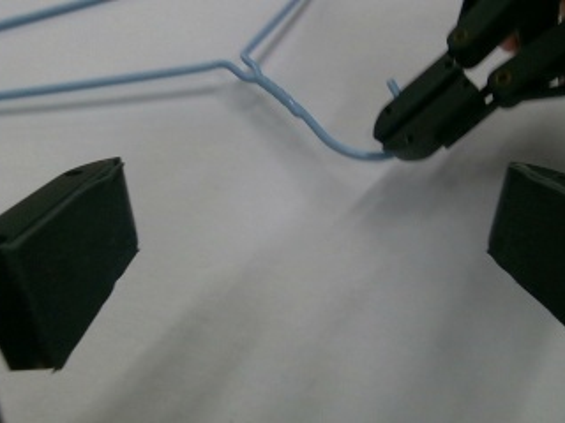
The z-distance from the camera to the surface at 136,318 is 14 centimeters.
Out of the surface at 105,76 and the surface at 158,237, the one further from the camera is the surface at 105,76.
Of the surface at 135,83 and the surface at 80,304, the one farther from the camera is the surface at 135,83.
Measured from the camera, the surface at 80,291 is 7 centimeters away.
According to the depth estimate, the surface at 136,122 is 18 centimeters from the camera.
